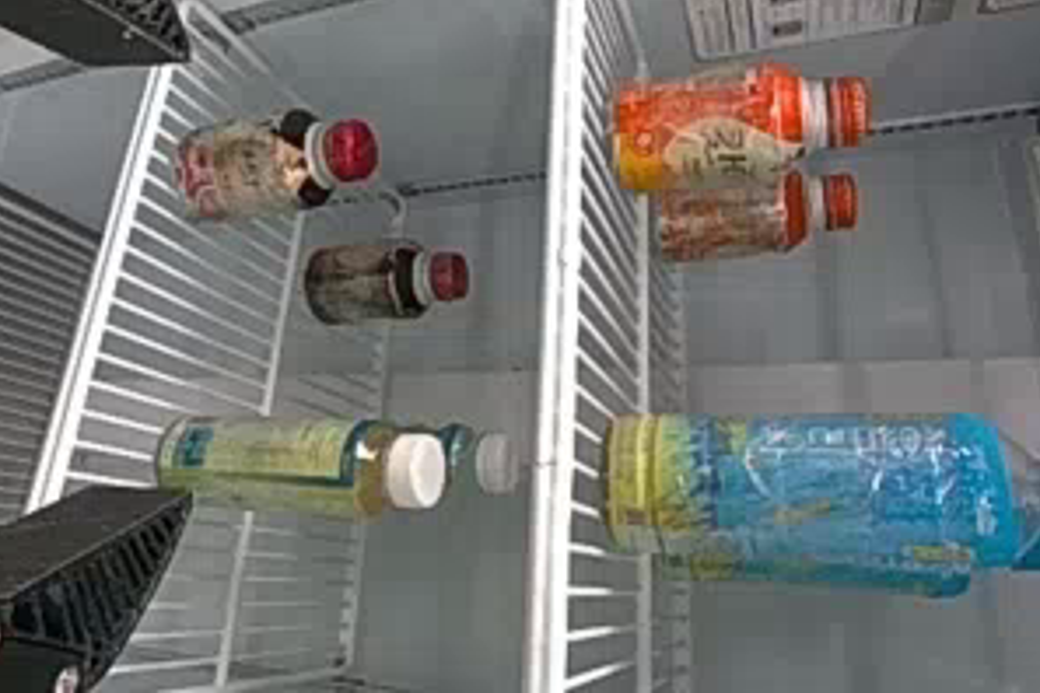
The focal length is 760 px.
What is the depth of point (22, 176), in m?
0.838
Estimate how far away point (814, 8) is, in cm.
50.5
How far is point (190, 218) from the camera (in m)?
0.517
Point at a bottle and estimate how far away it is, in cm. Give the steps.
Location: (334, 470)
Edge pixels: (301, 512), (304, 421)
Span in pixels = sqrt((304 - 301)**2 + (512 - 421)**2) = 91 px
Physical span ~ 5.1 cm
Depth = focal length * physical span / span in pixels = 760 * 5.1 / 91 = 42.6 cm
